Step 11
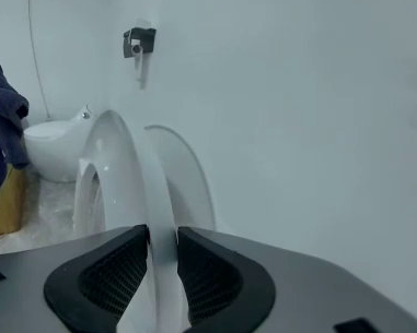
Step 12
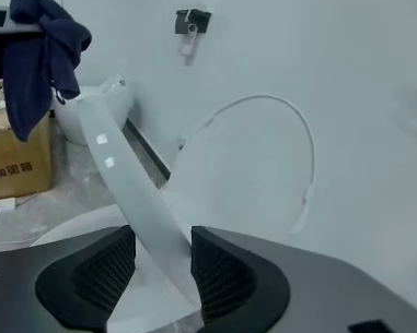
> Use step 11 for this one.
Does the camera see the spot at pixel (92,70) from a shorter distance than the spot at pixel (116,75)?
no
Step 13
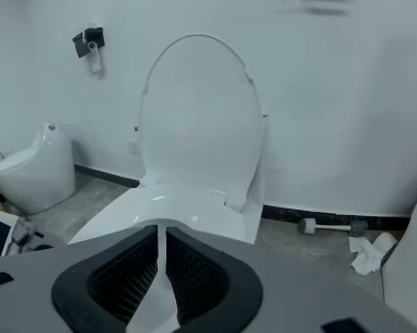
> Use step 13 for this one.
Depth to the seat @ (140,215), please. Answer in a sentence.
The z-distance from the camera to the seat @ (140,215) is 39.1 cm.
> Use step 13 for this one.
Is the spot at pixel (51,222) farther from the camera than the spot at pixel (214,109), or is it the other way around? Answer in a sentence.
Between the spot at pixel (214,109) and the spot at pixel (51,222), the one that lies farther from the camera is the spot at pixel (51,222).
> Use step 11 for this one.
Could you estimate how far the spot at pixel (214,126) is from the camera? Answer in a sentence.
The spot at pixel (214,126) has a depth from the camera of 46.2 cm.
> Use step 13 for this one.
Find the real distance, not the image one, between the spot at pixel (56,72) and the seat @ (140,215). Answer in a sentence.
Measured point to point, the spot at pixel (56,72) and the seat @ (140,215) are 139.6 cm apart.
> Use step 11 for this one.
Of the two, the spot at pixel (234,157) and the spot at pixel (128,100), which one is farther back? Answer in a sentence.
As for the spot at pixel (234,157) and the spot at pixel (128,100), the farther away is the spot at pixel (128,100).
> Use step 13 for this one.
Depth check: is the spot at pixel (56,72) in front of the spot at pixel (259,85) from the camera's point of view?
no
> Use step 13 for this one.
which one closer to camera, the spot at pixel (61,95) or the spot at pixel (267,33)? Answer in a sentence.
Comparing the spot at pixel (61,95) with the spot at pixel (267,33), the nearer to the camera is the spot at pixel (267,33).
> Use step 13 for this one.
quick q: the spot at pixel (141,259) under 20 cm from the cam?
yes
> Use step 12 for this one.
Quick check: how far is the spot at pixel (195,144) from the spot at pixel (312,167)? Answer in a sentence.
Between the spot at pixel (195,144) and the spot at pixel (312,167), the distance is 29.0 cm.
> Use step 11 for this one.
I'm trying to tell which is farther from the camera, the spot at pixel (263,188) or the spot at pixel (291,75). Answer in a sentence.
Of the spot at pixel (263,188) and the spot at pixel (291,75), the more distant from the viewpoint is the spot at pixel (263,188).
